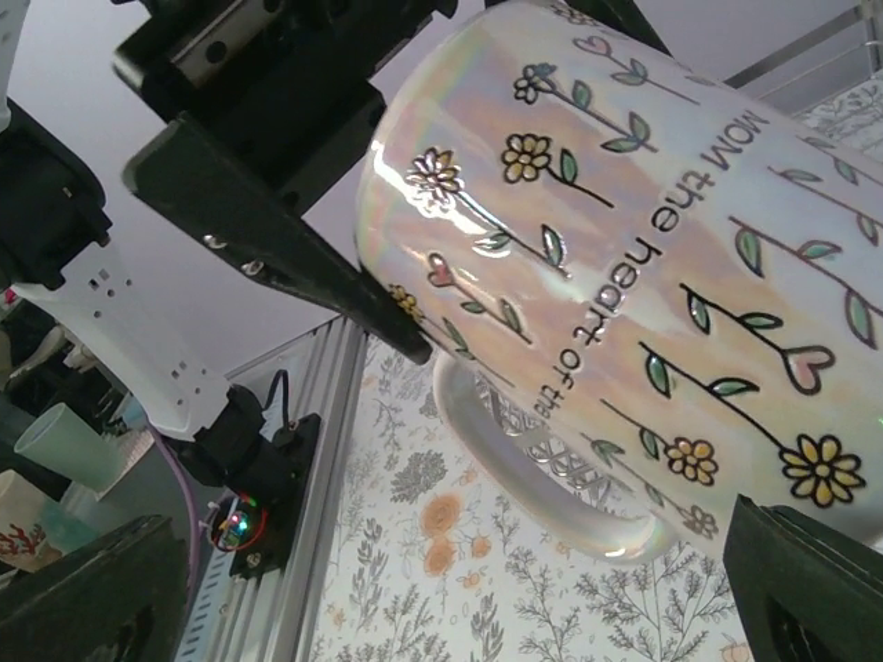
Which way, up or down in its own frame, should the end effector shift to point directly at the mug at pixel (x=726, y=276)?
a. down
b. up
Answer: b
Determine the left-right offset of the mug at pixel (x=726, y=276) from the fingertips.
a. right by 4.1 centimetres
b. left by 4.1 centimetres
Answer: a
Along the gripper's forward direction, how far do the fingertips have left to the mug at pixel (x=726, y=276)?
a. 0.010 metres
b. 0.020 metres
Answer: b
